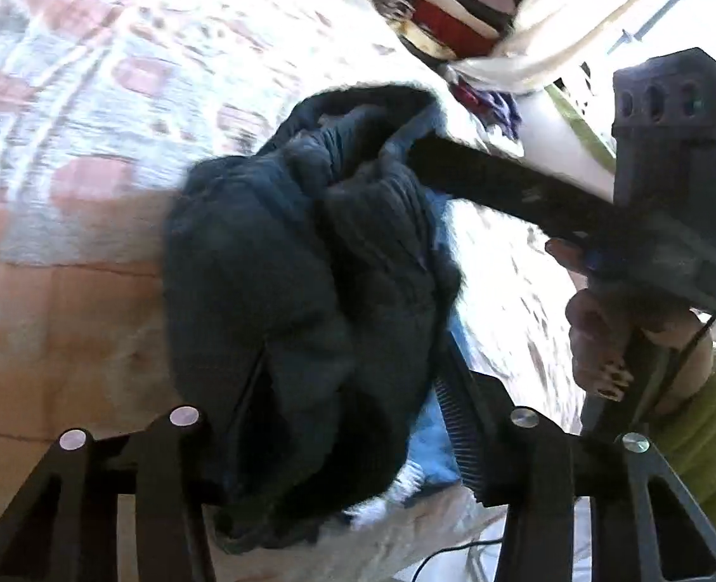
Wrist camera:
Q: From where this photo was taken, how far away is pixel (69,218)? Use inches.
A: 5.9 in
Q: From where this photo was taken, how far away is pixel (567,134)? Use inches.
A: 62.7 in
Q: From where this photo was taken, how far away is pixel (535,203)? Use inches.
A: 4.3 in
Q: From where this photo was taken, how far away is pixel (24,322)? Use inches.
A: 4.6 in
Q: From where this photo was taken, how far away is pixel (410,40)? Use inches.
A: 59.6 in
